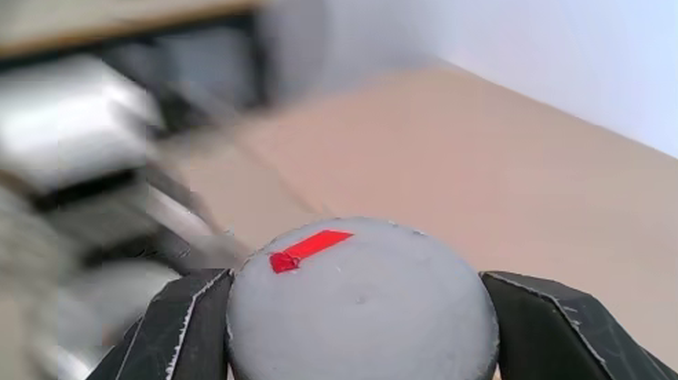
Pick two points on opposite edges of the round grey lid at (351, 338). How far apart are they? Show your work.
Physical size ≈ 4.6 cm
Edge pixels: (228, 338), (498, 338)
Size in the image = 498 − 228 = 270 px
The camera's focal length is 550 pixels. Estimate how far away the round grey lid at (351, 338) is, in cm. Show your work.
Depth = focal length × physical size / size in the image = 550 × 4.6 / 270 = 9.4 cm
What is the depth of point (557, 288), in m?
0.084
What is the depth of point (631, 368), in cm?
6.5
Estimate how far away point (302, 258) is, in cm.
10.5
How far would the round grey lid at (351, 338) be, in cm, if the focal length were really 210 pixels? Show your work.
Depth = focal length × physical size / size in the image = 210 × 4.6 / 270 = 3.6 cm
